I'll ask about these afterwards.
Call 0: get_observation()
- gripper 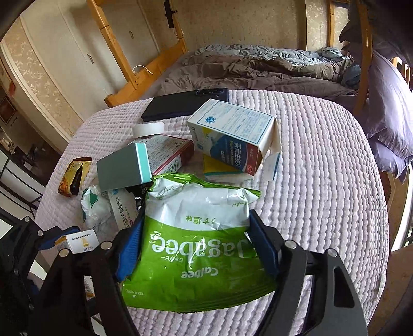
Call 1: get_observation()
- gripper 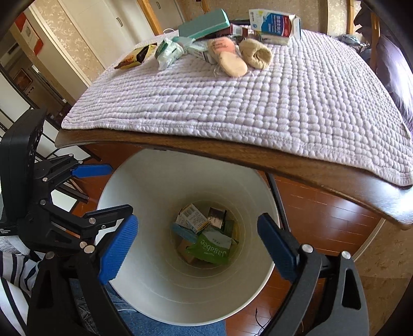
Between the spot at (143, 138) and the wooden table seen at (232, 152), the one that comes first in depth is the wooden table seen at (232, 152).
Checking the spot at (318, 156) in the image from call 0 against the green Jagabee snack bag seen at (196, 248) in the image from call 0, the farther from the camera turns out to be the spot at (318, 156) in the image from call 0.
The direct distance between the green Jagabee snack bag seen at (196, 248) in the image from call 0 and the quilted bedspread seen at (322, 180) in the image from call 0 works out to 6 in.
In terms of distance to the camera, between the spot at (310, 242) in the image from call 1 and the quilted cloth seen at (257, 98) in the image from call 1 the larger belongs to the spot at (310, 242) in the image from call 1.
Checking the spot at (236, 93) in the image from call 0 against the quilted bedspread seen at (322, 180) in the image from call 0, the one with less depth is the quilted bedspread seen at (322, 180) in the image from call 0.
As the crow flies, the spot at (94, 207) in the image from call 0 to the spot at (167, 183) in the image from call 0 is 5 in.
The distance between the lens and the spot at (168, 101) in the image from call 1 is 7 in.
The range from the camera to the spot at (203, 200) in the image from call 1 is 15 in.
